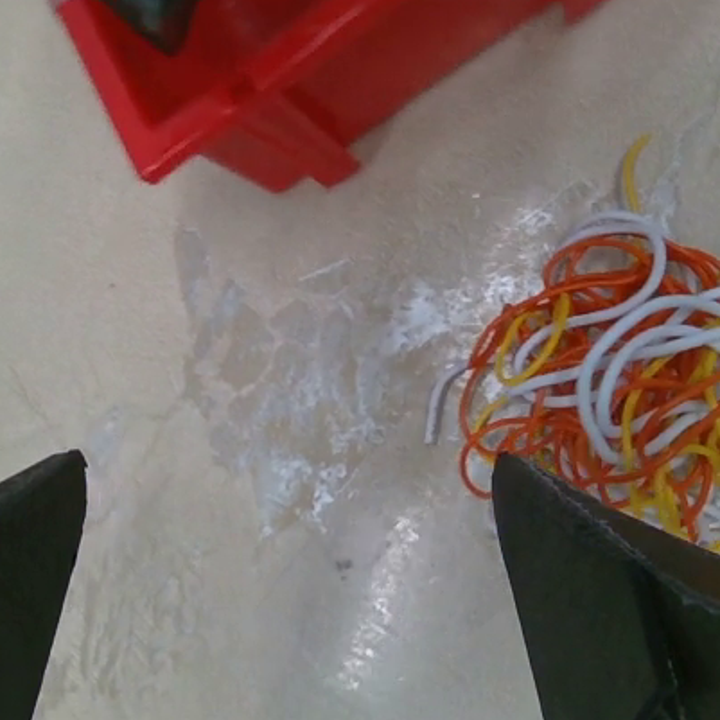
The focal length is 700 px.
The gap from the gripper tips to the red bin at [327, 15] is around 103 mm.
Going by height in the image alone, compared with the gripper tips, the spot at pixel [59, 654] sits lower.
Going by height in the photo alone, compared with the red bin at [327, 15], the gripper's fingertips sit lower.
